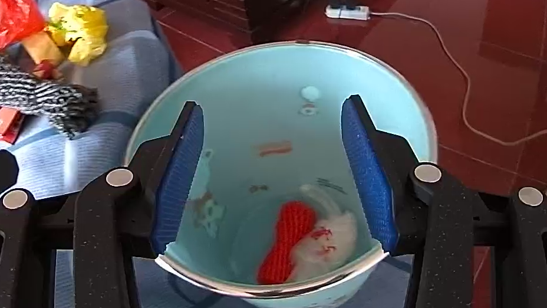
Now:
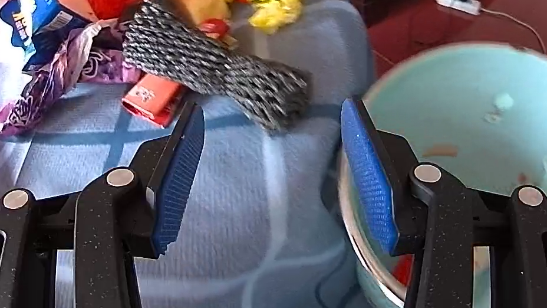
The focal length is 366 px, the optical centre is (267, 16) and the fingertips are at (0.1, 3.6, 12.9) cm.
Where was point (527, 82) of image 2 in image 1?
[326, 72]
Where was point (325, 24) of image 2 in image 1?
[125, 51]
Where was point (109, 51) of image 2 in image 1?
out of view
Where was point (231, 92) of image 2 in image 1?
[42, 110]
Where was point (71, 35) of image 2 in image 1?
out of view
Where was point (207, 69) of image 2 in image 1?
[25, 95]
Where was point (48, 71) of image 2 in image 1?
out of view
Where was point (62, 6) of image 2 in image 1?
out of view
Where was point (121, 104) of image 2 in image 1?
out of view
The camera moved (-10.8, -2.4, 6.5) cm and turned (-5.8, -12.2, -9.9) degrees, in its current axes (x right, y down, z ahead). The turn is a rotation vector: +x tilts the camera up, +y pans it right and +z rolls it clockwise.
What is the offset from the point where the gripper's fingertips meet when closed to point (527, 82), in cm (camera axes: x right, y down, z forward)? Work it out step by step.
In image 1: (326, 72)
Lens distortion: too large to triangulate
Depth ≈ 24.8 cm
Right of the camera ≈ 22.0 cm
Down from the camera ≈ 5.6 cm
From the fingertips = (right, down, depth) - fingertips = (22.0, 5.6, 24.8) - (0.1, 3.6, 12.9) = (21.9, 2.0, 11.9) cm
Would the fingertips close on that exact spot? no
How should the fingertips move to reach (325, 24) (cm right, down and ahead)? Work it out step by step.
In image 1: (125, 51)
Lens distortion: too large to triangulate
Depth ≈ 28.0 cm
Right of the camera = (x - centre x) × depth / focal length = (325 - 267) × 28.0 / 366 = 4.4 cm
Down from the camera = (y - centre y) × depth / focal length = (24 - 16) × 28.0 / 366 = 0.6 cm
From the fingertips = (right, down, depth) - fingertips = (4.4, 0.6, 28.0) - (0.1, 3.6, 12.9) = (4.3, -3.0, 15.1) cm
Would the fingertips close on that exact spot? no
